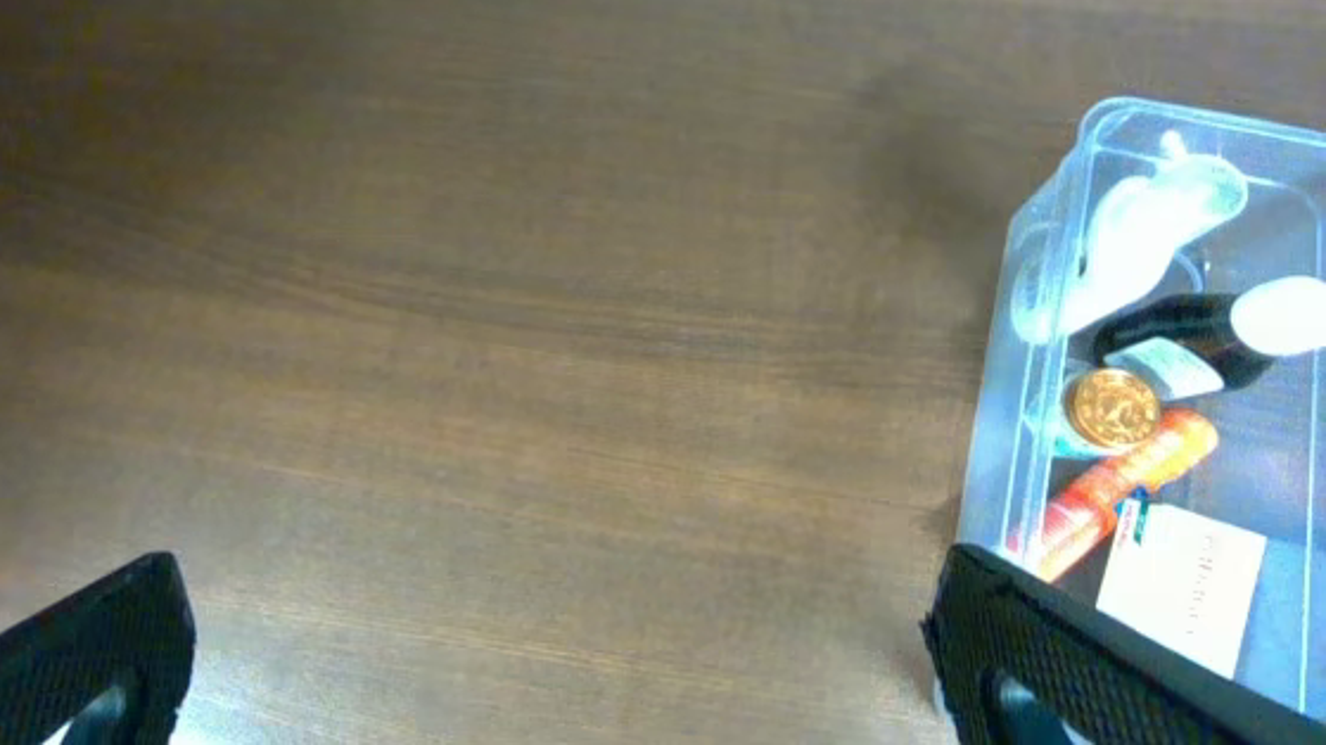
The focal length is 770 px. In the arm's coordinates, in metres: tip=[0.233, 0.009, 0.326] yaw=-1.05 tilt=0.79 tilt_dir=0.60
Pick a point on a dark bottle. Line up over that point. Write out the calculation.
Dark bottle: at (1196, 342)
Going straight down, the gripper lands at: (614, 588)
Gap right in the image: about 0.275 m
Gap up in the image: about 0.110 m
Image right, in the arm's axes = (cos(yaw), sin(yaw)) = (cos(-1.05), sin(-1.05)) = (0.498, -0.867)
Image up, in the arm's axes = (-sin(yaw), cos(yaw)) = (0.867, 0.498)
Move = gap right * image right + gap up * image up = 0.275 * (0.498, -0.867) + 0.110 * (0.867, 0.498) = (0.232, -0.184) m
Target = tip + move = (0.233, 0.009) + (0.232, -0.184) = (0.465, -0.175) m
Distance to move = sqrt(0.232^2 + (-0.184)^2) = 0.296 m
Lined up before moving (within 0.02 m)? 0.296 >= 0.02, so no
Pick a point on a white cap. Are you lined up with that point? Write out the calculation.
White cap: at (1282, 309)
Going straight down, the gripper lands at: (614, 588)
Gap right in the image: about 0.291 m
Gap up in the image: about 0.115 m
Image right, in the arm's axes = (cos(yaw), sin(yaw)) = (cos(-1.05), sin(-1.05)) = (0.498, -0.867)
Image up, in the arm's axes = (-sin(yaw), cos(yaw)) = (0.867, 0.498)
Move = gap right * image right + gap up * image up = 0.291 * (0.498, -0.867) + 0.115 * (0.867, 0.498) = (0.245, -0.195) m
Target = tip + move = (0.233, 0.009) + (0.245, -0.195) = (0.478, -0.186) m
Distance to move = sqrt(0.245^2 + (-0.195)^2) = 0.313 m
Lined up (within 0.02 m)? 0.313 >= 0.02, so no
